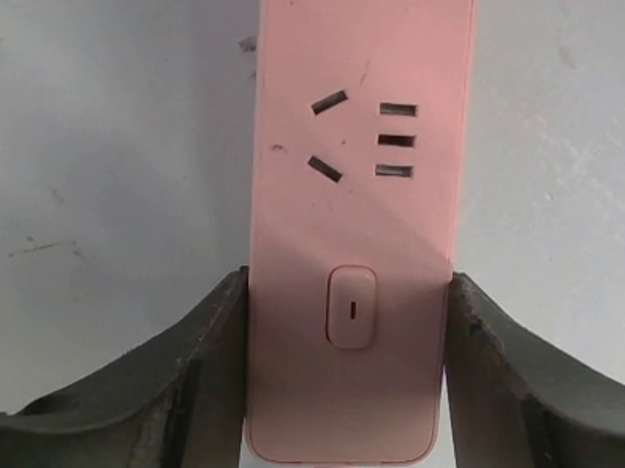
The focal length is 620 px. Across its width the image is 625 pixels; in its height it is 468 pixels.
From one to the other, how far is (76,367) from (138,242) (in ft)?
0.116

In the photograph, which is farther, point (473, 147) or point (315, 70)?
point (473, 147)

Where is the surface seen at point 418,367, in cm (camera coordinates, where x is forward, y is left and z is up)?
(13.7, -2.4, -3.0)

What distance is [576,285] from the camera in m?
0.165

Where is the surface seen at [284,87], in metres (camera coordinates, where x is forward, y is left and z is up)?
(0.126, 0.006, 0.030)

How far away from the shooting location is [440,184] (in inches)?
5.13

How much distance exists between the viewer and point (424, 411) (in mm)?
138

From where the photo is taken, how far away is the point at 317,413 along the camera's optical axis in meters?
0.138

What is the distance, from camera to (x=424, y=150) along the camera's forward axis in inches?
5.07

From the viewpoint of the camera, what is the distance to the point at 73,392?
8.5cm

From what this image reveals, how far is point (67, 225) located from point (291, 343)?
2.46 inches

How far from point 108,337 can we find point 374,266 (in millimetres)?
71

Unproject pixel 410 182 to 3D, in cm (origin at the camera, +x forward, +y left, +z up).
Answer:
(13.0, -2.1, 1.1)

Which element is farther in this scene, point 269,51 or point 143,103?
point 143,103

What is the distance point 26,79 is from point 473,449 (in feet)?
0.412

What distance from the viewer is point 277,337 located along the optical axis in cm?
13.5

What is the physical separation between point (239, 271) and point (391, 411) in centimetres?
4.7

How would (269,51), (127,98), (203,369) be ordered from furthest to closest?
(127,98)
(269,51)
(203,369)

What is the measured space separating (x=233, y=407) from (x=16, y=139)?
0.082 metres

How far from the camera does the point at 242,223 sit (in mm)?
155

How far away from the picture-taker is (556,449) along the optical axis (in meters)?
0.061

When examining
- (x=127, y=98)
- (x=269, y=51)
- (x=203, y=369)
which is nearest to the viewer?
(x=203, y=369)

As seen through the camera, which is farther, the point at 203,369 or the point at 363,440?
the point at 363,440
